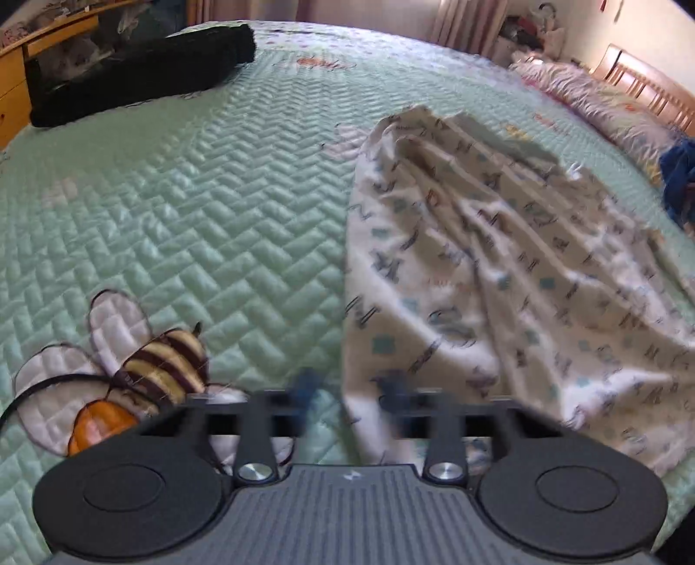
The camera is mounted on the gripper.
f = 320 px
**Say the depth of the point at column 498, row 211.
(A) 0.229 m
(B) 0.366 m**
A

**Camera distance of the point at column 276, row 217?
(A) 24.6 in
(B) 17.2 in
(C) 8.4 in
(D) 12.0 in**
C

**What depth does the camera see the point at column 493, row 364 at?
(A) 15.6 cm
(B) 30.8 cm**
A

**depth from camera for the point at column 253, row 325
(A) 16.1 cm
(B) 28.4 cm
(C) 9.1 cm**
A

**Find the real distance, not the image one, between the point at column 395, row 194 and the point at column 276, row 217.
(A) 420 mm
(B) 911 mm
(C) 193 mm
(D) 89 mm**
D

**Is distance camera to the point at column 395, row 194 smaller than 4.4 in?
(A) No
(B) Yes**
A

